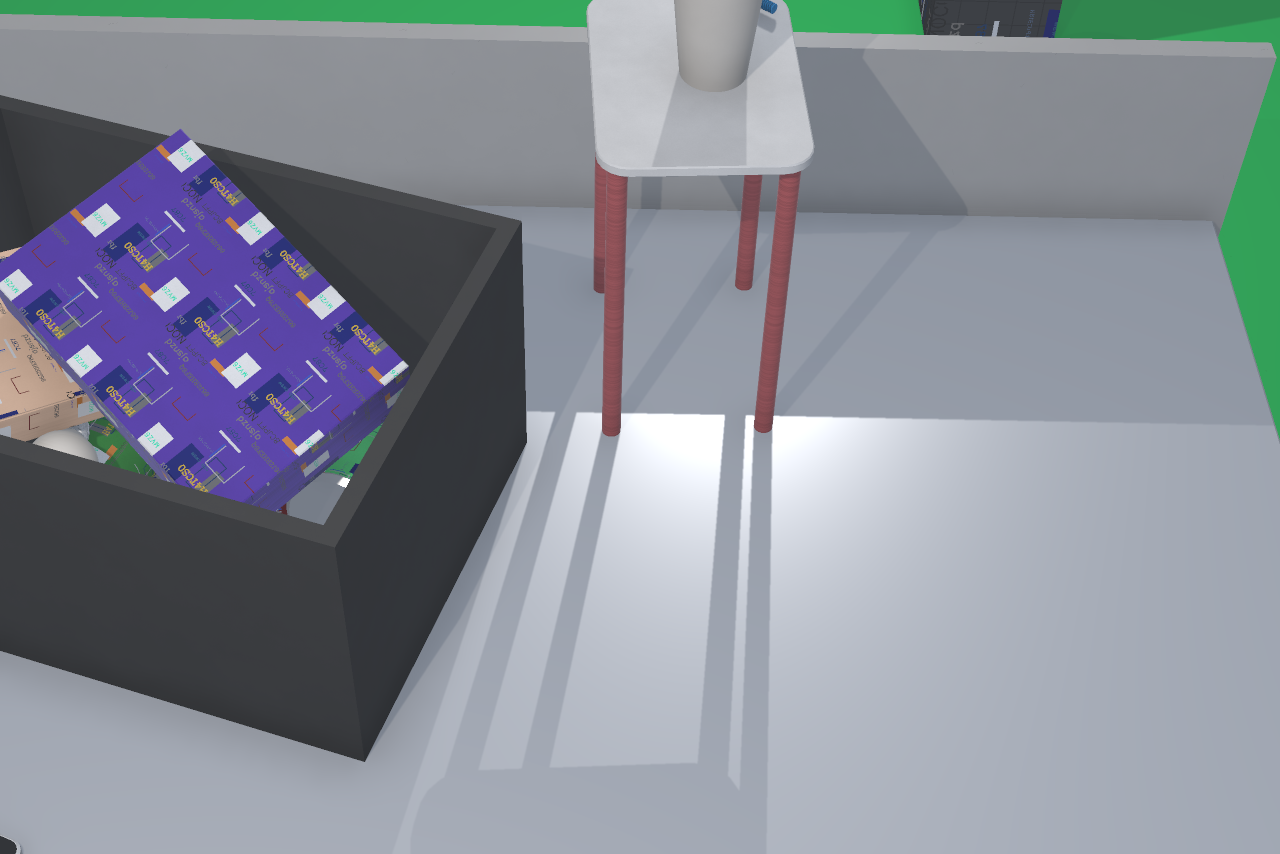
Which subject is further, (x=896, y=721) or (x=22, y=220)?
(x=22, y=220)

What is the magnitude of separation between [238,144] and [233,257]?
40.6 centimetres

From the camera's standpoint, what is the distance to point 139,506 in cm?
113.4

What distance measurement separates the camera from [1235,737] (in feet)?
4.237

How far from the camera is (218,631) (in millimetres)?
1204

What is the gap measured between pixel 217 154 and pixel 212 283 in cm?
15.8

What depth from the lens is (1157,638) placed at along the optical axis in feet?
4.417

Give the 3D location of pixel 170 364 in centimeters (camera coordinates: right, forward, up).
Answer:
(-29.0, 119.3, 3.9)

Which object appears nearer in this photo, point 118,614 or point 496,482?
point 118,614

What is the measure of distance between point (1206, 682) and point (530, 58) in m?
0.699

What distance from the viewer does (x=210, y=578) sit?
3.820 feet

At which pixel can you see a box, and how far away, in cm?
(203, 331), 120.2 cm

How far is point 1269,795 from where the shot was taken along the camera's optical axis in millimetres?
1261

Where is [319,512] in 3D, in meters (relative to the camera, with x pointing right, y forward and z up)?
(-0.213, 1.283, -0.057)

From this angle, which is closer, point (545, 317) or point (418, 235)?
point (418, 235)

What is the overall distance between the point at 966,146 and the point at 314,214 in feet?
1.860

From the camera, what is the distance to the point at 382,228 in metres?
1.324

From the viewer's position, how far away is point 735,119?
1.295 metres
